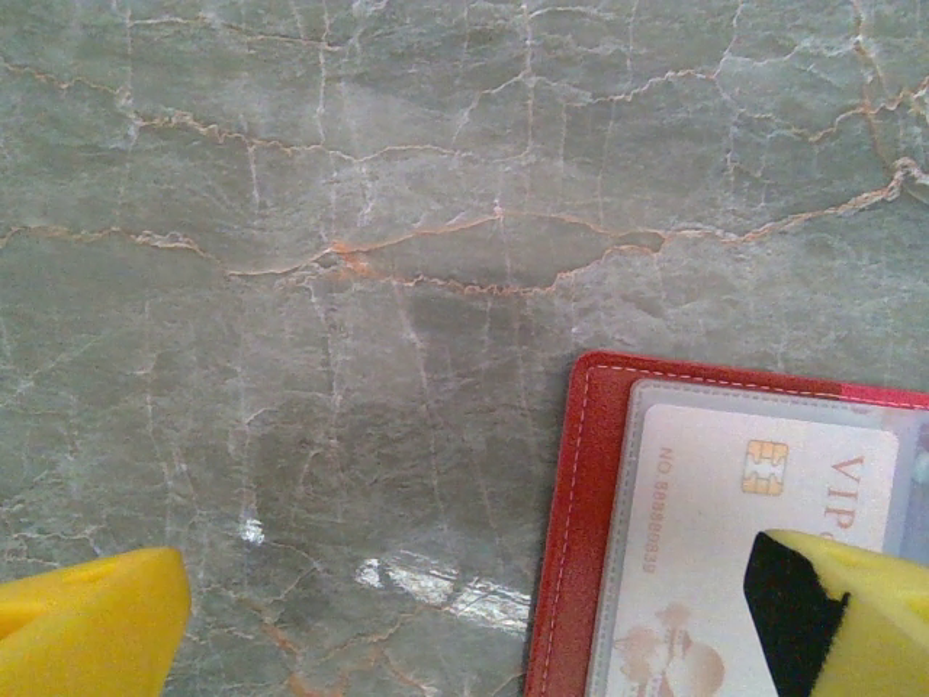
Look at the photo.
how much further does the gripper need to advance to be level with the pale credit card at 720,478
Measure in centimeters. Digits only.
2.7
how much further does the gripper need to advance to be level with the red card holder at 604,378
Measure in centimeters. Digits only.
4.0
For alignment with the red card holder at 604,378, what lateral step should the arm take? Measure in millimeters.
right 30
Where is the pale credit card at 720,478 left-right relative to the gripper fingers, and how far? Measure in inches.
right 2.1
